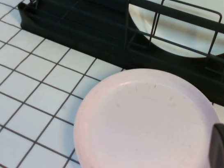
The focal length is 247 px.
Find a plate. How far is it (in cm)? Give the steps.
Position in the image: (143, 123)
Opposite edges: (76, 118), (218, 118)
Size in pixels = 218 − 76 = 142 px
Real size ≈ 20.1 cm
Distance from the camera = focal length × real size / size in pixels = 247 × 20.1 / 142 = 35.0 cm
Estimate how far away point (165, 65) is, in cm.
38.5
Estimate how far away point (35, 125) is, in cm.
34.8
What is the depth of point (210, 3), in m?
0.360
